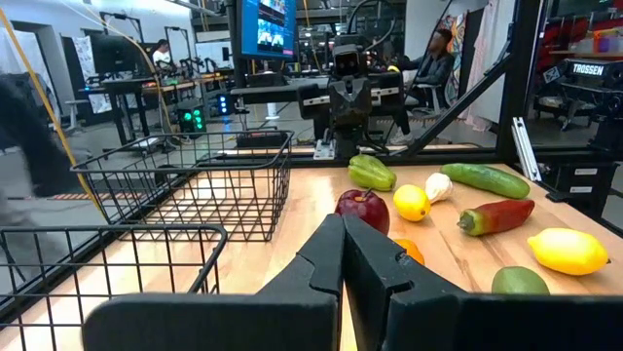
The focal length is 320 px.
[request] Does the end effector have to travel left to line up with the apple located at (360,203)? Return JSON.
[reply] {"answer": false}
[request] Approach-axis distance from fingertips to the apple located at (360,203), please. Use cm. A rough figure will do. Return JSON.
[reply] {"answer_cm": 25}
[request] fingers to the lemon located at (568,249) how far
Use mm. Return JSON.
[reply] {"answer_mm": 358}
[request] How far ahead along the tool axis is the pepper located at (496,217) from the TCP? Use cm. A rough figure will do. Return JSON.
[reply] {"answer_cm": 30}
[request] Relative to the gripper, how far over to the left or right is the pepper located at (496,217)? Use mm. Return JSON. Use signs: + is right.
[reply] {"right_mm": 243}
